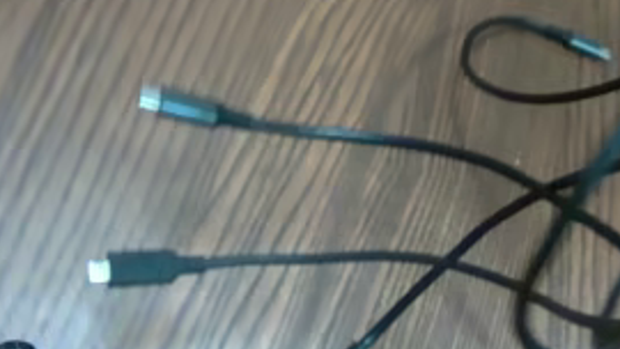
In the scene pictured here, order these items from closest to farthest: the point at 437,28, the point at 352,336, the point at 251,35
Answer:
the point at 352,336, the point at 251,35, the point at 437,28

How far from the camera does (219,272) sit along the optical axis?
0.346 m

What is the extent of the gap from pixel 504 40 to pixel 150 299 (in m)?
0.246

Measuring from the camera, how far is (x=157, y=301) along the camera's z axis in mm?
336

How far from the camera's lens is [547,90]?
424 mm

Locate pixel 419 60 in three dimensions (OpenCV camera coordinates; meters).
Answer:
(0.062, -0.064, 0.414)

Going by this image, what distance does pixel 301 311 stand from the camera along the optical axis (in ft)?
1.134

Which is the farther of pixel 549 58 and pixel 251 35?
pixel 549 58

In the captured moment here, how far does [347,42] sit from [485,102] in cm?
8.4

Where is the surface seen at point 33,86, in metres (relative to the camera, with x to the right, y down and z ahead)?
(-0.126, -0.042, 0.364)

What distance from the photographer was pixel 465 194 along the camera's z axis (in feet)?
1.265

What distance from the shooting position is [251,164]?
0.370 meters

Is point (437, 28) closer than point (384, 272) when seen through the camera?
No

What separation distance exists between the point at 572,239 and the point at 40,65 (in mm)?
280

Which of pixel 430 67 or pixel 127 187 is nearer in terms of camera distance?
pixel 127 187

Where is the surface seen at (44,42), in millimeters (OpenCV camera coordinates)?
(-125, -64, 375)

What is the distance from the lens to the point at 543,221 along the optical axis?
0.388 metres

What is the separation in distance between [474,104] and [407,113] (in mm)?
41

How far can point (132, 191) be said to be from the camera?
354mm

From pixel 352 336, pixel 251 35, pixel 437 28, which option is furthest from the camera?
pixel 437 28

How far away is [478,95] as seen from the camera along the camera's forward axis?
16.25 inches

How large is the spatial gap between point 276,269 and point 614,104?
0.753 ft

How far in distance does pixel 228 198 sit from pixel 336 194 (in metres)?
0.052
